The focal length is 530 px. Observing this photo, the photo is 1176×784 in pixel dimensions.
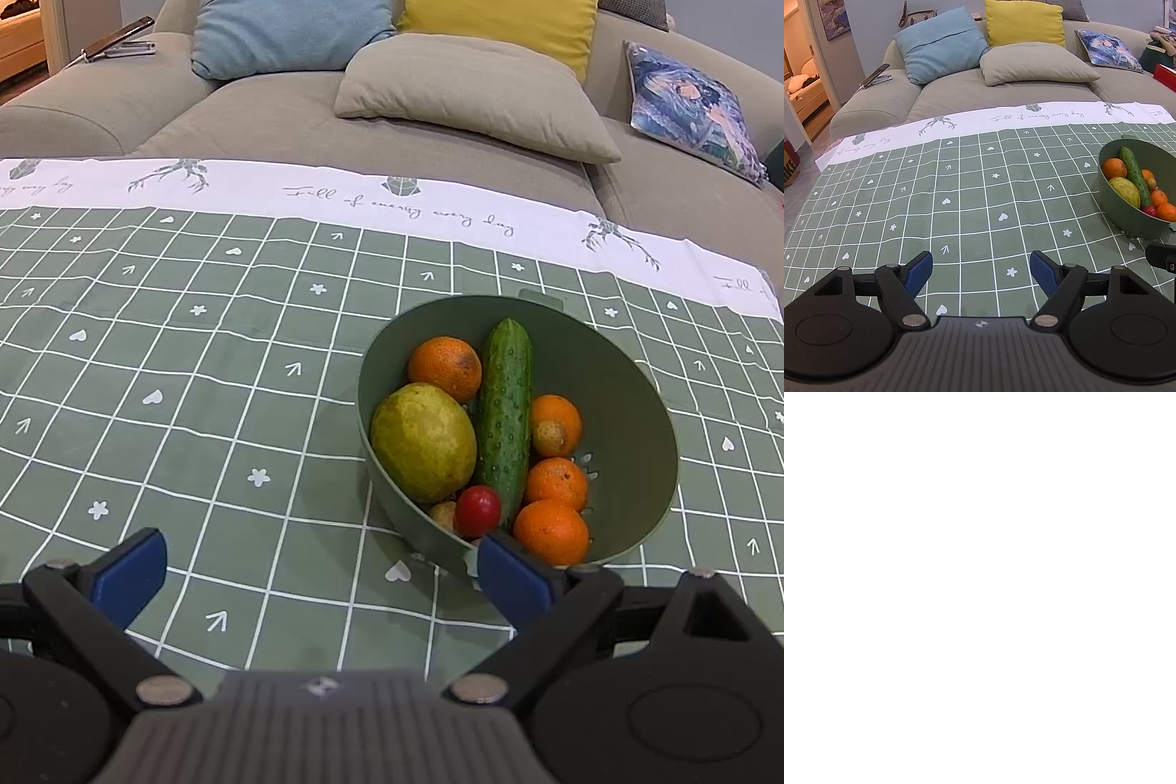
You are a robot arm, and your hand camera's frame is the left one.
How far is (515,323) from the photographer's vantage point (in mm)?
357

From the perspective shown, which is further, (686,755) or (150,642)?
(150,642)

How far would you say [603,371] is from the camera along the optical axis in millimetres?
349

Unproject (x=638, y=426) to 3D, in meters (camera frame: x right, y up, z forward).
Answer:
(0.162, -0.021, 0.325)

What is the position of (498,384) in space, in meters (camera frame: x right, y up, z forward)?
(0.068, 0.005, 0.336)

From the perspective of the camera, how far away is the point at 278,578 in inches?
11.30

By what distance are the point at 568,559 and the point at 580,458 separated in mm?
110

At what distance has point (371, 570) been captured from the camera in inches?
11.65

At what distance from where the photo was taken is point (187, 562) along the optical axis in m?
0.283

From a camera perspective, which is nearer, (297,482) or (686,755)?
(686,755)

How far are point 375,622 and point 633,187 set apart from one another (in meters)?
0.781

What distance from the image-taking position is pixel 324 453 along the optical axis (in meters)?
0.350

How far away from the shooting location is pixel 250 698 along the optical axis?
0.171 ft

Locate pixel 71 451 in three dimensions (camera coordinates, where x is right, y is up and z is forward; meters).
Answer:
(-0.219, -0.040, 0.320)

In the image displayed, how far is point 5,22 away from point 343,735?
4.047 metres

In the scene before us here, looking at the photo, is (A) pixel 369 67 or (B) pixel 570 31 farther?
(B) pixel 570 31

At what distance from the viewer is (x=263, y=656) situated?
25.5cm

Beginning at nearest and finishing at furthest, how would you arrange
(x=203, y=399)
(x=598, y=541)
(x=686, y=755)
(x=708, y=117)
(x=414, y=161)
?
(x=686, y=755)
(x=598, y=541)
(x=203, y=399)
(x=414, y=161)
(x=708, y=117)

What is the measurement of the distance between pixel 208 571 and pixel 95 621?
0.779ft

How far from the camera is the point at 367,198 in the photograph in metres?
0.604

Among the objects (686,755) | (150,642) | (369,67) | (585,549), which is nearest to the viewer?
(686,755)

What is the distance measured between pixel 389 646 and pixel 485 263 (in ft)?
1.280

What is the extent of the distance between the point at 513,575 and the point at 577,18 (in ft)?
4.140
